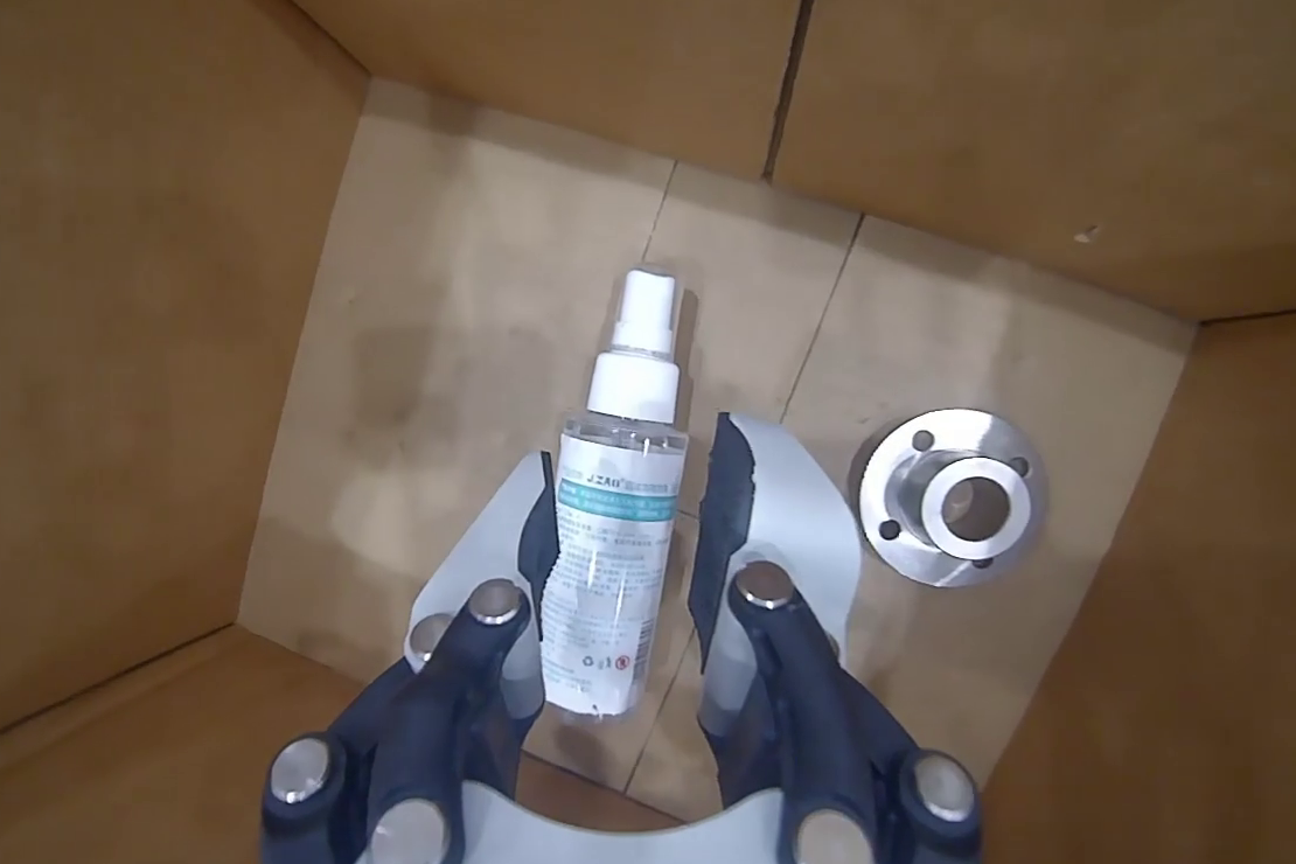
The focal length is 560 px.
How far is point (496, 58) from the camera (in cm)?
15.4
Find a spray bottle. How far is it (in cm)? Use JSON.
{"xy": [621, 461], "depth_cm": 14.6}
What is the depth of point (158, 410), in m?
0.17
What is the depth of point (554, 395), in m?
0.20
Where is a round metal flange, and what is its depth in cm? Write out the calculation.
Pixel: (953, 496)
Edges: (858, 497), (1046, 497)
Size in the image = 1046 - 858 = 188 px
Real size ≈ 5.8 cm
Distance = focal length · real size / size in the image = 560 · 5.8 / 188 = 17.3 cm
